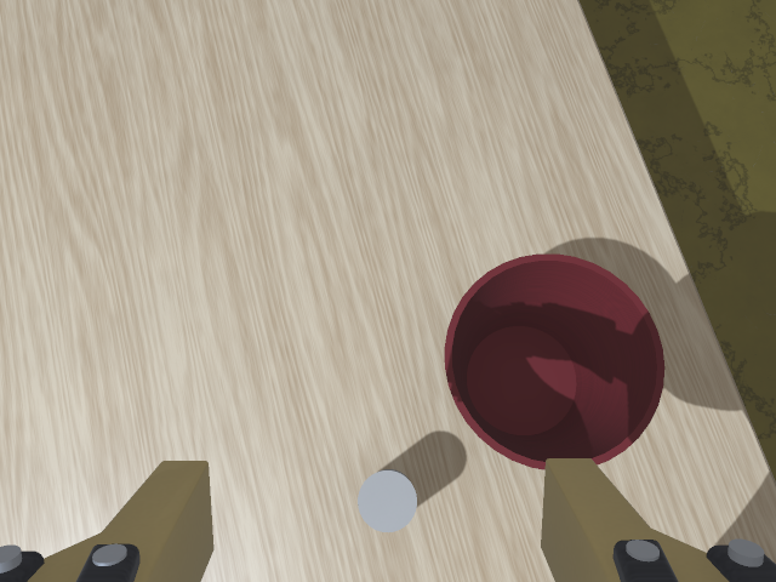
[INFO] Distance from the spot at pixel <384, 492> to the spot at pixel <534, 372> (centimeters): 10.3cm
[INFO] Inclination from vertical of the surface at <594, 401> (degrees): 10 deg
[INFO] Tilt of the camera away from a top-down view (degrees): 15 deg
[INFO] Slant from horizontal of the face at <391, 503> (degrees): 0 deg
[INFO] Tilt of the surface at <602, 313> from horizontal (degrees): 80 deg
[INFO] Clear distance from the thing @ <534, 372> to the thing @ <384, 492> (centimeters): 3.5cm
